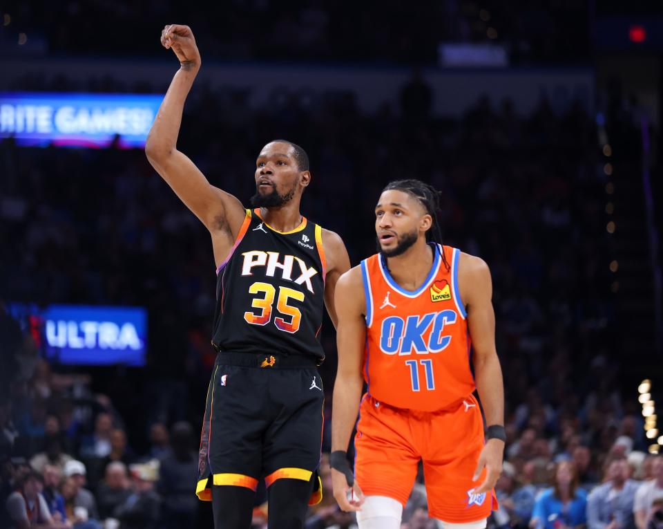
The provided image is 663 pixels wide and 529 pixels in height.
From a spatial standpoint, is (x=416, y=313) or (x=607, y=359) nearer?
(x=416, y=313)

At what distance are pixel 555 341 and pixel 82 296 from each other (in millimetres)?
6668

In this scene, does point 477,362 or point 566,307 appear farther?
point 566,307

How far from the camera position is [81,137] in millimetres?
33719

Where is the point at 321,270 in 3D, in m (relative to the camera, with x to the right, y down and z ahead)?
(-0.05, 0.03, 10.64)

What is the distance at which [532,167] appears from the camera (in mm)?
34469

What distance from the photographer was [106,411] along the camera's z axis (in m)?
24.6

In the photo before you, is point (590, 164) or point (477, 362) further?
point (590, 164)

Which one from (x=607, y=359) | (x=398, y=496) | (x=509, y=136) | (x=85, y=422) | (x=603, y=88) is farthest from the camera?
(x=603, y=88)

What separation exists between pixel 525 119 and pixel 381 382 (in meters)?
26.1

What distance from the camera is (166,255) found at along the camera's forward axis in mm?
31016

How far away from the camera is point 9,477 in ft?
40.1

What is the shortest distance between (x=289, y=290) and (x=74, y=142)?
2389 centimetres

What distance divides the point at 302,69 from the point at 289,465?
88.8 feet

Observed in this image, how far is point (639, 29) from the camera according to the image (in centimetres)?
4153

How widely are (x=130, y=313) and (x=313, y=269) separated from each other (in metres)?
19.3

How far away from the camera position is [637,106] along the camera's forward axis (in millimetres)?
39312

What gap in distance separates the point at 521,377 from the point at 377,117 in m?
9.23

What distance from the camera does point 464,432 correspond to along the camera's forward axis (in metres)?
10.3

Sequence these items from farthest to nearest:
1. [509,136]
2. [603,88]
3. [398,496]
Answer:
[603,88]
[509,136]
[398,496]

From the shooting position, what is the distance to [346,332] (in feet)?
33.7

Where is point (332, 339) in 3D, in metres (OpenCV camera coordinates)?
(0.01, 1.04, 29.53)

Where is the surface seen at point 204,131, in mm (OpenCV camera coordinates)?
(-2058, -2153, 34250)
